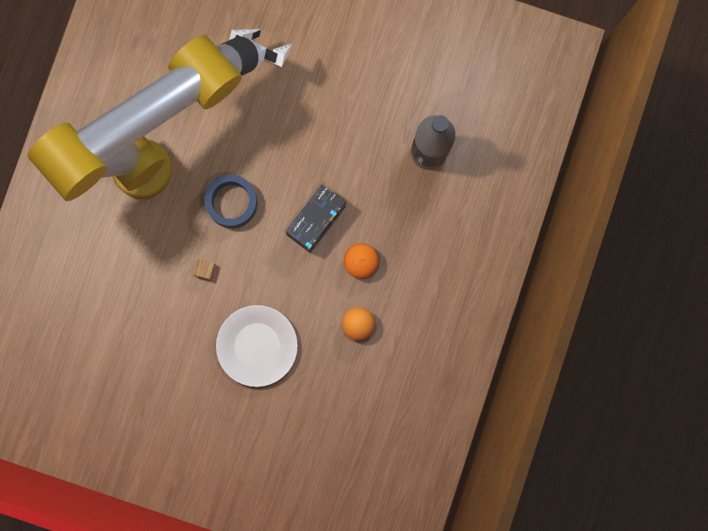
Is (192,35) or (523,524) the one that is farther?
(523,524)

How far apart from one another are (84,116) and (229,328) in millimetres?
532

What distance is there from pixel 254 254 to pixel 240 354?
20.7 centimetres

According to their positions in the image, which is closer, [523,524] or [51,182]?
[51,182]

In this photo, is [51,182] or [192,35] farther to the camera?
[192,35]

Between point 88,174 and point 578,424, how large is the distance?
1662mm

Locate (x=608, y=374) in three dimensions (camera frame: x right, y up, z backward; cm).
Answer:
(66.4, -28.3, -336.7)

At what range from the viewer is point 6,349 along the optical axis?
2623 millimetres

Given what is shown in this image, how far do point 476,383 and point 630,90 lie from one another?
2.376 feet

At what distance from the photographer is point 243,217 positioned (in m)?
2.603

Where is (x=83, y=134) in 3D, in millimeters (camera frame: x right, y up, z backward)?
(-463, 224, -2215)

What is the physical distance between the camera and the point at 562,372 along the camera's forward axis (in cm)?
336.6

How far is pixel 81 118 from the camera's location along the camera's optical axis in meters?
2.665

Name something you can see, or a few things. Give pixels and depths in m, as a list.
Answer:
- bottle [432,141]: 2.444 m
- ball [358,323]: 2.569 m

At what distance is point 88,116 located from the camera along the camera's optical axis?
2.666 metres

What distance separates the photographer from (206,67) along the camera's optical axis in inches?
91.16

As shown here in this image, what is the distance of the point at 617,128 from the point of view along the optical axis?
86.69 inches

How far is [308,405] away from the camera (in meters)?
2.620
